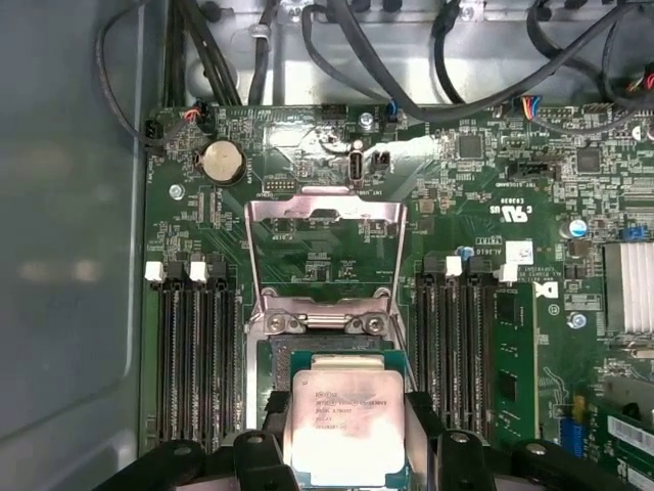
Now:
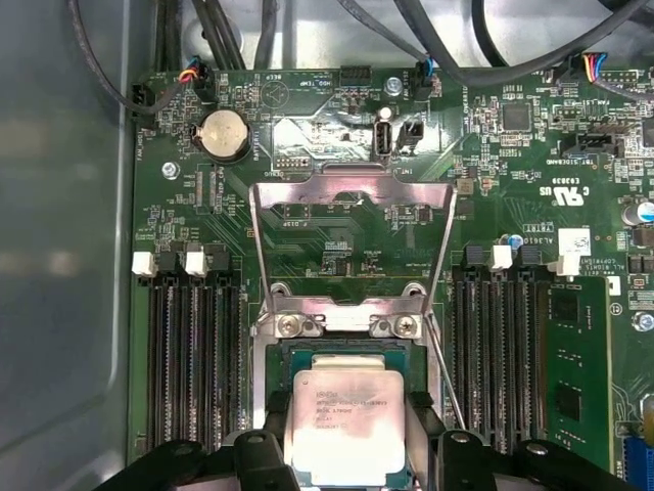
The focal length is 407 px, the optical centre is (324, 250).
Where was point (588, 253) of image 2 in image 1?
[531, 262]
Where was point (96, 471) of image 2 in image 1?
[113, 446]
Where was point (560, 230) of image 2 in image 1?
[507, 243]
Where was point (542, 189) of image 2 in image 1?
[491, 208]
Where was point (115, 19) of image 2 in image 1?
[131, 65]
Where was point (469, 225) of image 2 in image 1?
[430, 238]
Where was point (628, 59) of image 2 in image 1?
[569, 96]
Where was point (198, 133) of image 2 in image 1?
[200, 160]
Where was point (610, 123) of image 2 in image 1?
[549, 152]
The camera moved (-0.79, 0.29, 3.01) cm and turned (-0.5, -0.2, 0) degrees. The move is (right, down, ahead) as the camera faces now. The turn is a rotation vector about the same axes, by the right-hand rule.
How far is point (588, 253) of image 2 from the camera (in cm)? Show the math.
In image 1: (531, 262)
Lens distortion: small
Without the rotation = (531, 262) rotated by (0.5, 0.2, 0) degrees = (533, 258)
Shift in x = 533 - 588 = -55 px
Pixels from centre = 533 - 324 = 209 px
Depth = (focal length * move right - pixels from centre * move ahead) / shift = (407 * (-0.79) - 209 * 3.01) / (-55) = (-321.53 - 629.09) / (-55) = -950.62 / (-55) = 17.3 cm
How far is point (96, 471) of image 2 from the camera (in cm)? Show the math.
In image 1: (113, 446)
Lens distortion: small
Without the rotation = (113, 446) rotated by (0.5, 0.2, 0) degrees = (116, 441)
Shift in y = 441 - 471 = -30 px
Pixels from centre = 441 - 250 = 191 px
Depth = (focal length * move down - pixels from centre * move ahead) / shift = (407 * 0.29 - 191 * 3.01) / (-30) = (118.03 - 574.91) / (-30) = -456.88 / (-30) = 15.2 cm
